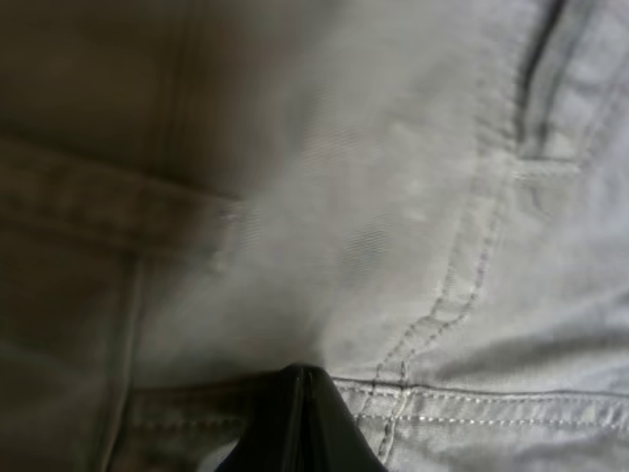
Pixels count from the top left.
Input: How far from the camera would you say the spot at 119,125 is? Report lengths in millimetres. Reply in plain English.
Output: The distance from the camera to the spot at 119,125 is 83 millimetres.
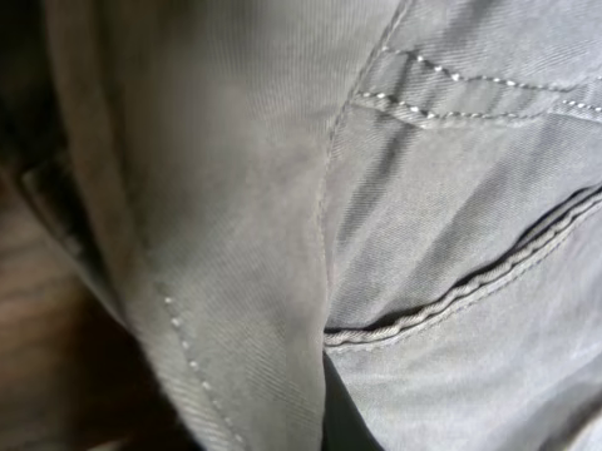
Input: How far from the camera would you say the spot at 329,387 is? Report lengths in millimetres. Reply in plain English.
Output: The distance from the camera to the spot at 329,387 is 73 millimetres.
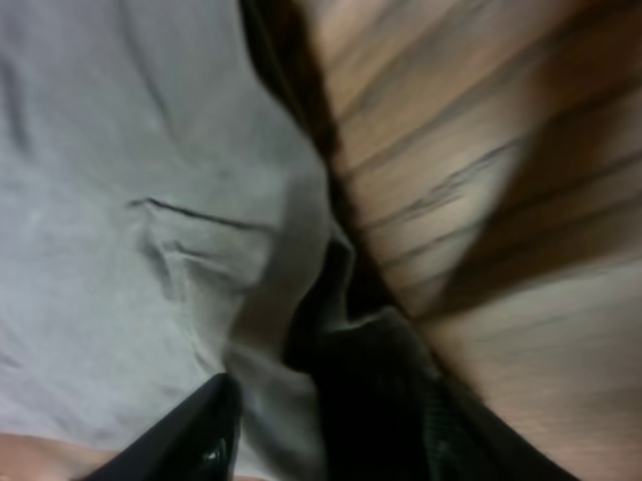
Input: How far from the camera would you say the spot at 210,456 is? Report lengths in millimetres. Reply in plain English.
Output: The distance from the camera to the spot at 210,456 is 79 millimetres.
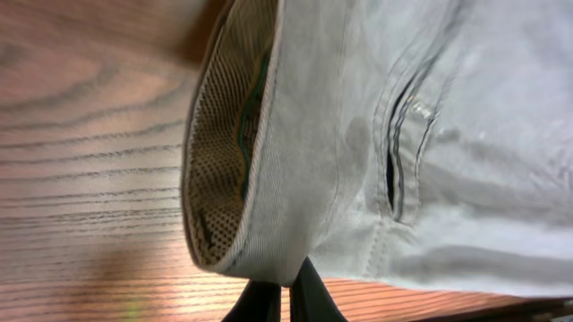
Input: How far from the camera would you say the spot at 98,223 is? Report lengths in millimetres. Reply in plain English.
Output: The distance from the camera to the spot at 98,223 is 149 millimetres.
